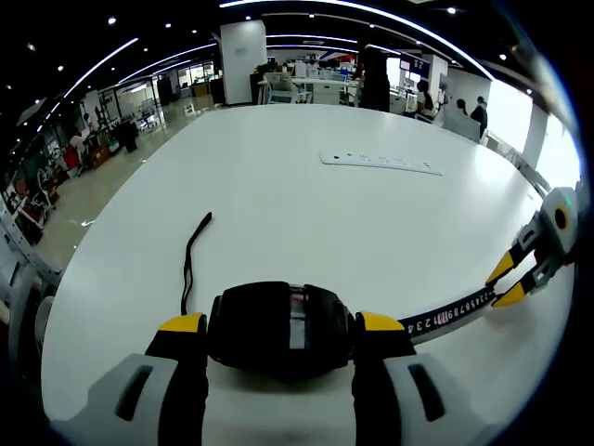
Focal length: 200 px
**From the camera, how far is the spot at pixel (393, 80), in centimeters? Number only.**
257.1

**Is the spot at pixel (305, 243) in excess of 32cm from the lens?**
no

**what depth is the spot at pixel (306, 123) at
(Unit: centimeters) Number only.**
51.4

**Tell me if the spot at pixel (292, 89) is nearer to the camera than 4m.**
yes

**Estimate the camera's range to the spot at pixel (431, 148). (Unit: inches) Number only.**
17.9

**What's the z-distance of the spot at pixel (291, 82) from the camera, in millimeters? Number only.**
2078

